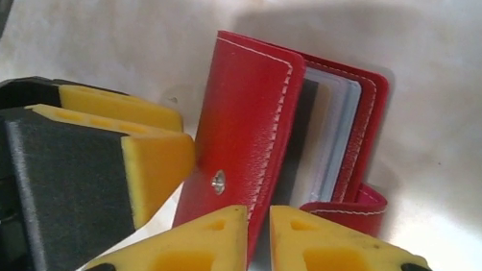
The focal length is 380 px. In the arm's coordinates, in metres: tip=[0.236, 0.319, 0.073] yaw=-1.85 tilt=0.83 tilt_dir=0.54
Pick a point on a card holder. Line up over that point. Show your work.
Card holder: at (254, 82)
Going straight down, the gripper lands at: (358, 185)
Error right in the picture ≈ -0.021 m
Error up in the picture ≈ 0.038 m
Picture right, in the arm's axes = (cos(yaw), sin(yaw)) = (cos(-1.85), sin(-1.85)) = (-0.276, -0.961)
Picture up, in the arm's axes = (-sin(yaw), cos(yaw)) = (0.961, -0.276)
Move = error right × picture right + error up × picture up = -0.021 × (-0.276, -0.961) + 0.038 × (0.961, -0.276) = (0.042, 0.010) m
Goal = tip + move = (0.236, 0.319) + (0.042, 0.010) = (0.278, 0.329) m
Distance to move = √(0.042² + 0.010²) = 0.043 m
Lined up to begin with (within 0.02 m)? 0.043 ≥ 0.02, so no
